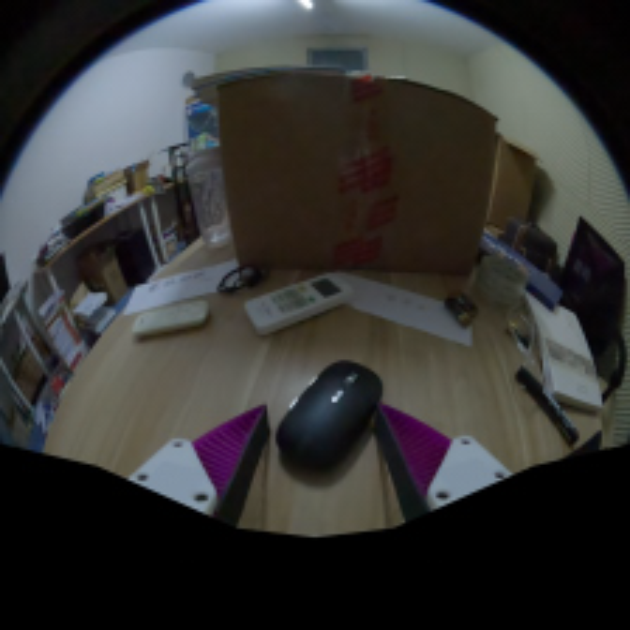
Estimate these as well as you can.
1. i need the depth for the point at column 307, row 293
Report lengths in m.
0.306 m.
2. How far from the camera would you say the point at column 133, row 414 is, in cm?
18.1 cm.
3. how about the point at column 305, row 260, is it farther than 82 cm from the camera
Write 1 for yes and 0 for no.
0
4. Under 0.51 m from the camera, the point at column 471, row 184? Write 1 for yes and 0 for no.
1
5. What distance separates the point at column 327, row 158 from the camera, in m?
0.269 m.
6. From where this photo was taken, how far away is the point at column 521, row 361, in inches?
8.8 in.
